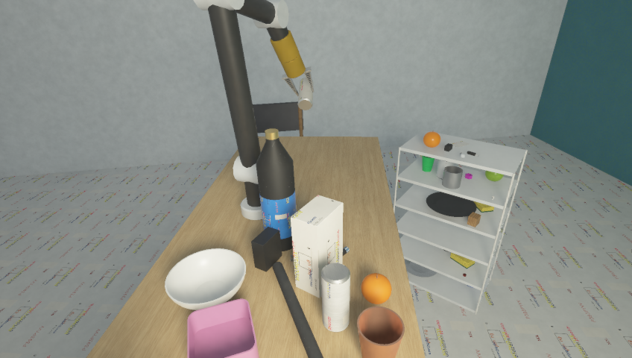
What's the z-distance of the box at (316, 241) from the camera? (in metres) Answer in JSON.
Answer: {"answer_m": 0.66}
Give me the range from the camera to the can at (305, 95). (in metres) Answer in JSON.
Answer: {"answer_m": 1.21}
Depth of the spot at pixel (223, 180) from the viewer? (in metres) Answer in JSON.
Answer: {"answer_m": 1.23}
Which is the more faraway one, the spot at pixel (219, 312) or the spot at pixel (399, 267)? Answer in JSON.
Answer: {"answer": "spot at pixel (399, 267)"}
How far is the spot at pixel (554, 274) from where the picture was taken? (in metres) Answer in JSON.
Answer: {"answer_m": 2.05}
For this photo, is the spot at pixel (245, 176) or the spot at pixel (507, 240) closer to the camera? Answer in JSON.
Answer: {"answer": "spot at pixel (245, 176)"}
What distance separates the spot at pixel (446, 318) from the camera? (in metres) Answer in JSON.
Answer: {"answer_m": 1.80}
What's the length of the vector from the spot at pixel (223, 180) to the box at (316, 241)? (in metres) Answer in JSON.
Answer: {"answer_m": 0.67}
